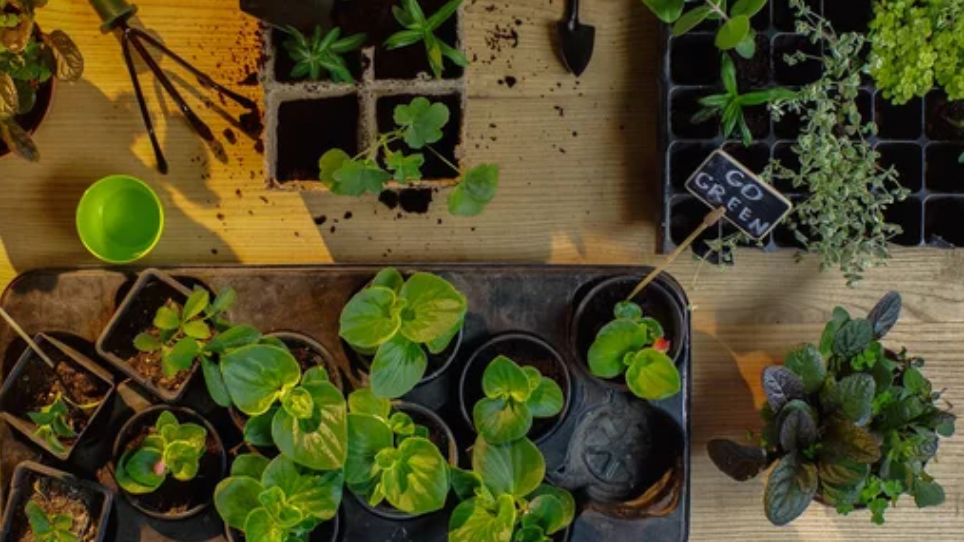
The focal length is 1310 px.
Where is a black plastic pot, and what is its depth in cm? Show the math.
Position in the image: (137, 324)
Edge pixels: (139, 383), (145, 271)
Size in pixels = sqrt((145 - 139)**2 + (383 - 271)**2) = 112 px
Actual size ~ 9.2 cm
Distance from the camera = focal length * actual size / size in pixels = 1310 * 9.2 / 112 = 107.6 cm
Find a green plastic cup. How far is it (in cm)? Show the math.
Position in the image: (120, 219)
Edge pixels: (109, 177), (130, 261)
Size in pixels = sqrt((130 - 109)**2 + (261 - 177)**2) = 87 px
Actual size ~ 7.2 cm
Distance from the camera = focal length * actual size / size in pixels = 1310 * 7.2 / 87 = 108.4 cm
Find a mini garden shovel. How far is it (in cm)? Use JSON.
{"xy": [571, 21], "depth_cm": 112.0}
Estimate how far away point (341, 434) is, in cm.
97.1
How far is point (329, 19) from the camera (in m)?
1.068
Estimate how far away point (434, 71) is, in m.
1.069
